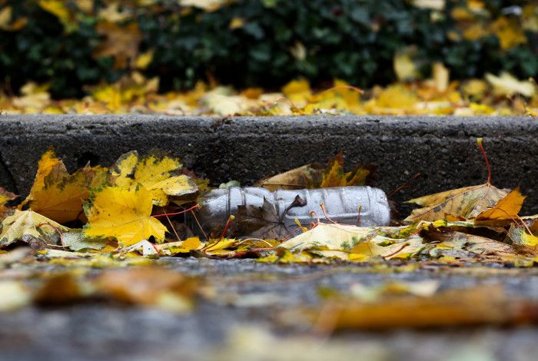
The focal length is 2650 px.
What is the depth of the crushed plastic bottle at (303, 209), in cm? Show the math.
Edge pixels: (195, 212), (391, 212)
Physical size: about 20.3 cm
Size in pixels = 391 - 195 = 196 px
Depth = focal length * physical size / size in pixels = 2650 * 20.3 / 196 = 274.5 cm
